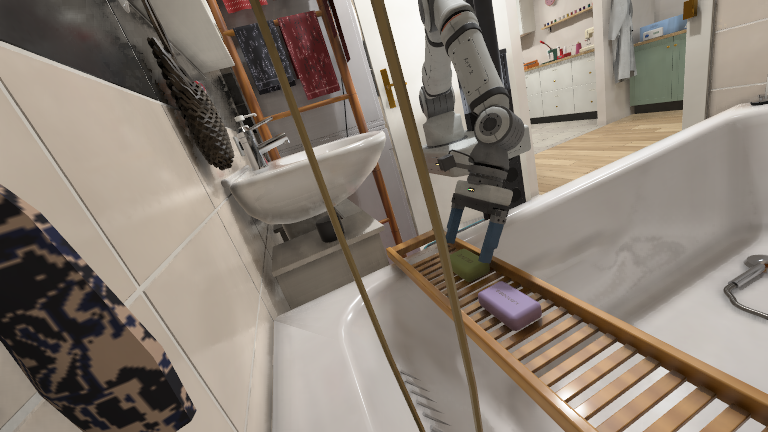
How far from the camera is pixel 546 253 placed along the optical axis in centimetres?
77.8

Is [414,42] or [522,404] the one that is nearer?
[522,404]

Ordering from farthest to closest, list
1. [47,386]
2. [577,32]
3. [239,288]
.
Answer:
[577,32] → [239,288] → [47,386]

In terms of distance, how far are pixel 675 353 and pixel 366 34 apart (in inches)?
73.98

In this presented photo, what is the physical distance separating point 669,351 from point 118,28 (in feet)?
2.73

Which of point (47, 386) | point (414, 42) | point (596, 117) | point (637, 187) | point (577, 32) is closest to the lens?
point (47, 386)

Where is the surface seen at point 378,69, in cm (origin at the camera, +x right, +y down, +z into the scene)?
(-3.3, -88.7, 175.1)

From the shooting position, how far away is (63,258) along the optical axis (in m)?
0.11

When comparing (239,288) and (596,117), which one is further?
(596,117)

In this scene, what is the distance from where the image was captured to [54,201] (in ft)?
0.64

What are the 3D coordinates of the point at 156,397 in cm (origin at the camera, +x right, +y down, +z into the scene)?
(-10.1, 8.1, 12.9)

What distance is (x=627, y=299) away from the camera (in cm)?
88.5

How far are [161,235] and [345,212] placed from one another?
0.72 m

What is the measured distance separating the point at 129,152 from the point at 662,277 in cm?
134.4

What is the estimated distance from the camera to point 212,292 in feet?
1.27

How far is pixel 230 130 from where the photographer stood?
3.979ft

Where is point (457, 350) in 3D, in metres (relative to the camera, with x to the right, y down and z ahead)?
(0.177, 0.323, 0.696)

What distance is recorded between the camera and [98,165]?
0.847 ft

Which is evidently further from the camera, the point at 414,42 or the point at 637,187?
the point at 414,42

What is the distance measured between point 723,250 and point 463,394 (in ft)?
3.54

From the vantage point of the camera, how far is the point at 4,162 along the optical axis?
0.565 ft

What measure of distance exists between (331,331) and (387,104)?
1.58m

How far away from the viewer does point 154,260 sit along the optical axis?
28.4cm
